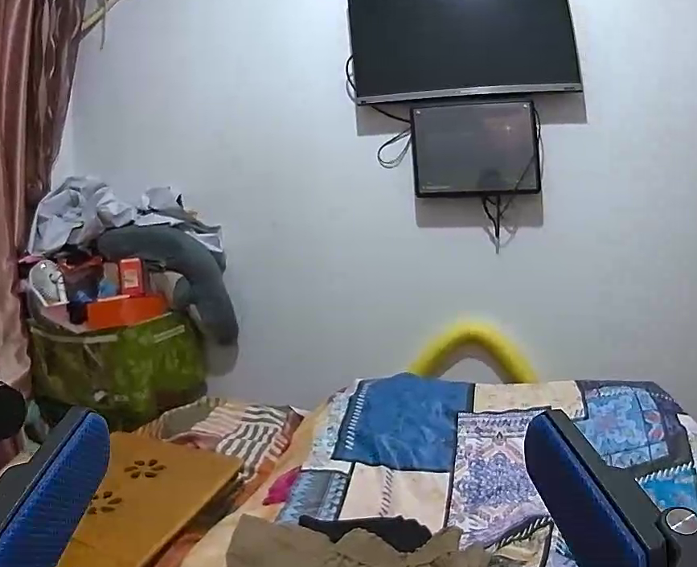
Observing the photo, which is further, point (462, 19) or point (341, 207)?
point (341, 207)

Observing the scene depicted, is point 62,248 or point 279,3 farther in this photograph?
point 62,248

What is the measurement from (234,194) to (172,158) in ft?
1.07

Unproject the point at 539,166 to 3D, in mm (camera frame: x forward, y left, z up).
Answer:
(1403, -579, 349)

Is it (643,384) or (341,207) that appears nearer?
(643,384)

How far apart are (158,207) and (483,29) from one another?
1.29 m

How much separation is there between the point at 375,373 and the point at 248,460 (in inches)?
31.43

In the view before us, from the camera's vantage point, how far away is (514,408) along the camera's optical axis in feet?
2.77

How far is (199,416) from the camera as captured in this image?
116.7 centimetres

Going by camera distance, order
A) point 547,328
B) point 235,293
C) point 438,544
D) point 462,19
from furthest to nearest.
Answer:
point 235,293 > point 547,328 > point 462,19 > point 438,544

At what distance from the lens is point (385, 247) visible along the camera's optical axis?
1.66m

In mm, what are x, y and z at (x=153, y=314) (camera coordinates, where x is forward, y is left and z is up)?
(1626, 671, -107)

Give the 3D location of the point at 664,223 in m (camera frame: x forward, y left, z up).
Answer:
(1.366, -1.022, 0.187)

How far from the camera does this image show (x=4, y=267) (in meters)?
1.59

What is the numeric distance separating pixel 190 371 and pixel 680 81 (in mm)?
2017

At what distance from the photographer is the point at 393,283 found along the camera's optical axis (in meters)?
1.67

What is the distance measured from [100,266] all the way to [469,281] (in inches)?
52.74

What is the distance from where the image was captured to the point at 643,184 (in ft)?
4.49

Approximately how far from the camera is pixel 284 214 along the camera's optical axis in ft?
5.74

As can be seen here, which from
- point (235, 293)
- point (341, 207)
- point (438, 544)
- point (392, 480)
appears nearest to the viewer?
point (438, 544)

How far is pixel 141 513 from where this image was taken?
2.314 feet

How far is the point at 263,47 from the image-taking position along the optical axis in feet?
5.47

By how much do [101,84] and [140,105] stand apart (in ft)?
0.91
